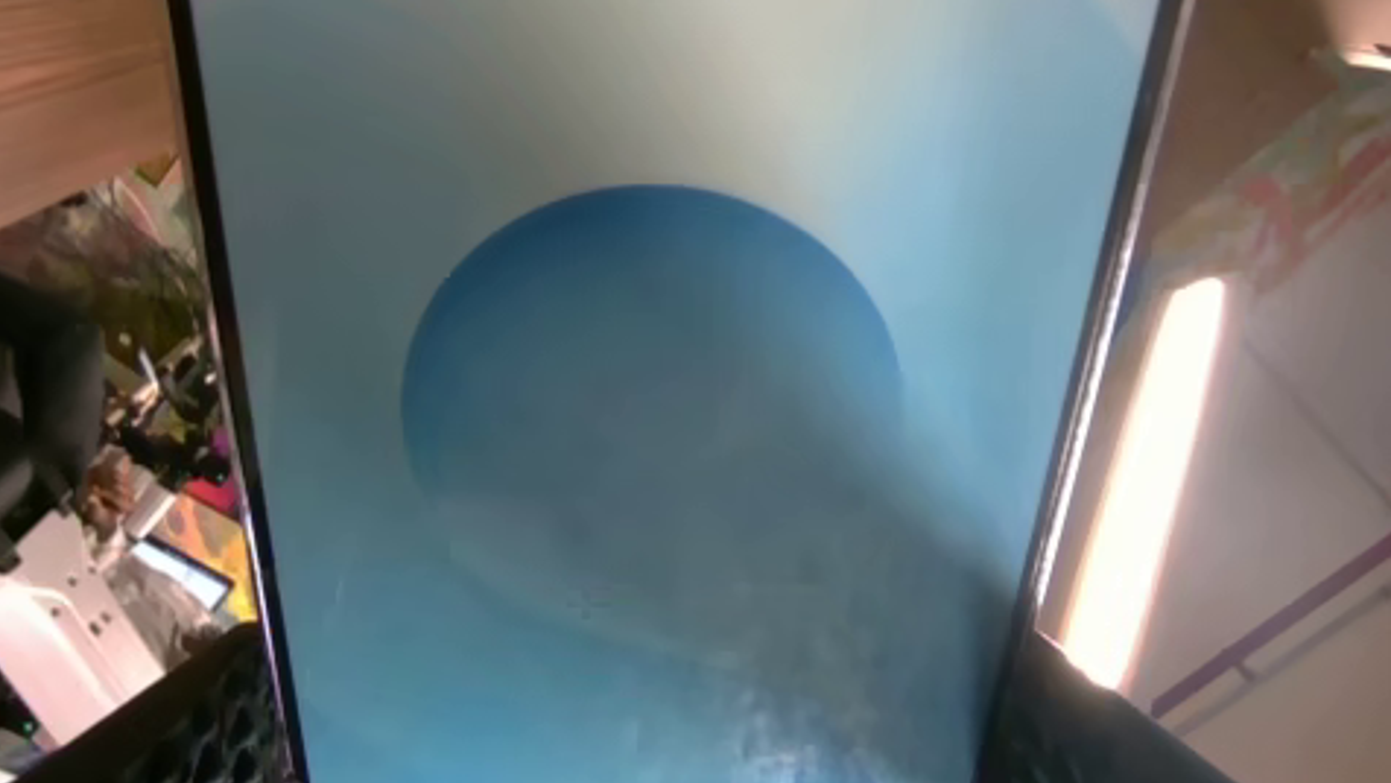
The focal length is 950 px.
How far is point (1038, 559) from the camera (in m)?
0.081
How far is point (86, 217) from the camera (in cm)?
232.0
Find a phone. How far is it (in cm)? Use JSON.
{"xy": [673, 92], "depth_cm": 6.8}
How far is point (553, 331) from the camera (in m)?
0.075
